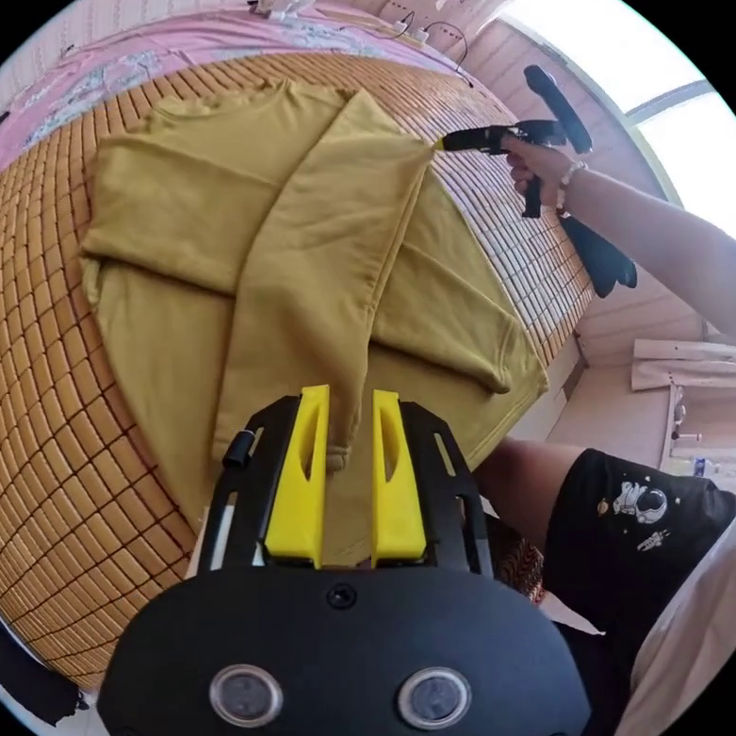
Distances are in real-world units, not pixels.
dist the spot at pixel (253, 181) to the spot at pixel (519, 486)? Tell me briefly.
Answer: Close to 535 millimetres.
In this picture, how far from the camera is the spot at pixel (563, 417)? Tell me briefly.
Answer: Looks like 1202 millimetres.
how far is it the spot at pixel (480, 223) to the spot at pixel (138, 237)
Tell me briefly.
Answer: My estimate is 448 millimetres.
